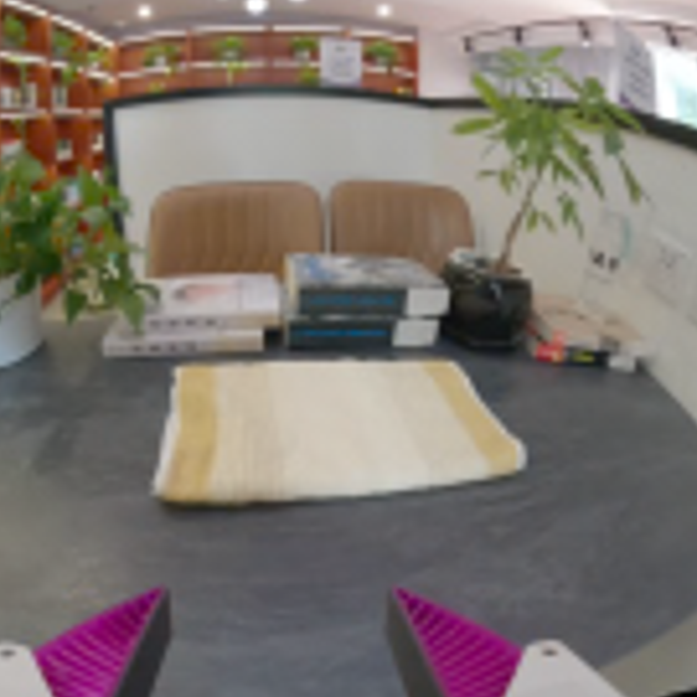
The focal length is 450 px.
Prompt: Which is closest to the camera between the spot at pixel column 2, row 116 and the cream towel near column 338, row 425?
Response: cream towel near column 338, row 425

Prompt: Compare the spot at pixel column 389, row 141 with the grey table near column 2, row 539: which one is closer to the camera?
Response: grey table near column 2, row 539

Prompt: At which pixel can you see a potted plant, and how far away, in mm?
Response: column 12, row 245, 426 mm

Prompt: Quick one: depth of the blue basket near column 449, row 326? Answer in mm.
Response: No blue basket in view.

